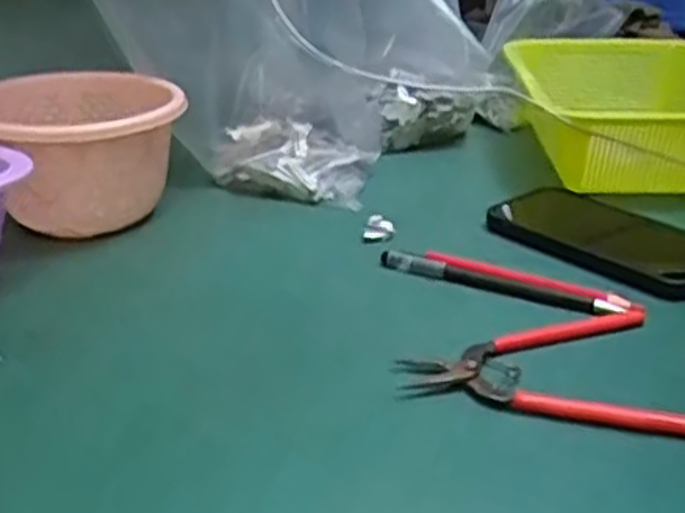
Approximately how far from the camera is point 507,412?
0.429 metres

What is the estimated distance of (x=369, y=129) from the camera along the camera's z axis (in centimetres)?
76.9

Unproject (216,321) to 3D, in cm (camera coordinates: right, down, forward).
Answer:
(-7.1, 3.6, 49.5)

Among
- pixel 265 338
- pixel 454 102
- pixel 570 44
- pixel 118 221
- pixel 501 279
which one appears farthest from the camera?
pixel 570 44

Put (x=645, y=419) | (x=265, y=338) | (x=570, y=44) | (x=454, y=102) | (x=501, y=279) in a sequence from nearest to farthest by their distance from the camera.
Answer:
(x=645, y=419) < (x=265, y=338) < (x=501, y=279) < (x=454, y=102) < (x=570, y=44)

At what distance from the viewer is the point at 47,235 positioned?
2.014 ft

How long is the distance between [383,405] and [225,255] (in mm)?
180

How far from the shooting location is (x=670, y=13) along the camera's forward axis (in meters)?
1.287

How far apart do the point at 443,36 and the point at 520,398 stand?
0.431 m

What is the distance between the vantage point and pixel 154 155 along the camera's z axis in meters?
0.607

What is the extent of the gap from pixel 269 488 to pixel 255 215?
300 millimetres

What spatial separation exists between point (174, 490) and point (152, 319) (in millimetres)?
152

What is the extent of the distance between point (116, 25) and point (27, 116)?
0.313 feet

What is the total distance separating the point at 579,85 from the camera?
96.1 centimetres

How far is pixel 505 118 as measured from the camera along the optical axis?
0.848m

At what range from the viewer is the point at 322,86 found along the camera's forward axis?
76.9 centimetres

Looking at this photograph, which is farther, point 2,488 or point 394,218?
point 394,218

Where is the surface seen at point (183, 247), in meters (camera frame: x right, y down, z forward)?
(-0.107, -0.006, 0.599)

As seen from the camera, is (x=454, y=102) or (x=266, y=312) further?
(x=454, y=102)

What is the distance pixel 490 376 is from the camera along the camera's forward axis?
0.453m

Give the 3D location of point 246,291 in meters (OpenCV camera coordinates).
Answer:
(-0.057, 0.021, 0.523)

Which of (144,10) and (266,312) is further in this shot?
(144,10)

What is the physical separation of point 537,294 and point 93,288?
27.5 cm
